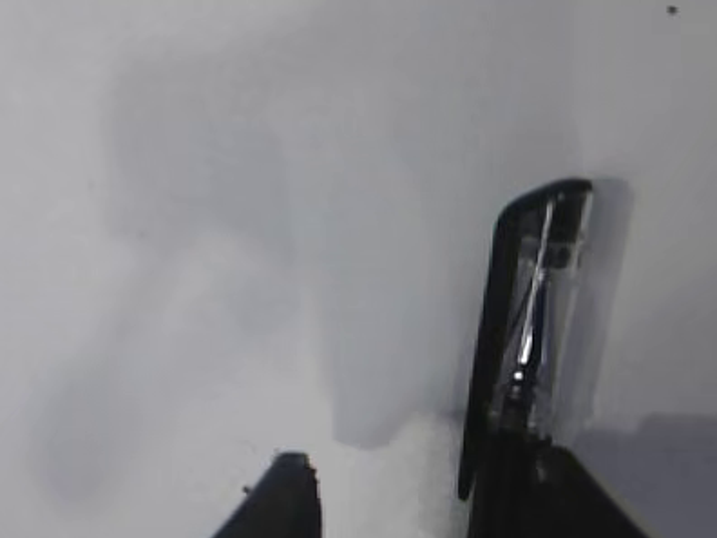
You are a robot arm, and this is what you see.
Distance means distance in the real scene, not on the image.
From the point at (51,399) to the point at (243,488) it is 3.6 cm.
Between the point at (507,240) and the point at (62,283), the more distant from the lens is the point at (62,283).
Relative to the camera, the point at (69,198) sits at a depth of 14.7 cm.
The point at (277,76) has a depth from the camera of 13.6 cm.
The depth at the point at (33,125) is 14.5 cm.
The depth of the point at (51,399) is 15.4 cm.
The straight-line distance between the point at (33,125) and the point at (507,240) is 7.7 cm.
The point at (243,488) has a depth from the camera of 15.0 cm.
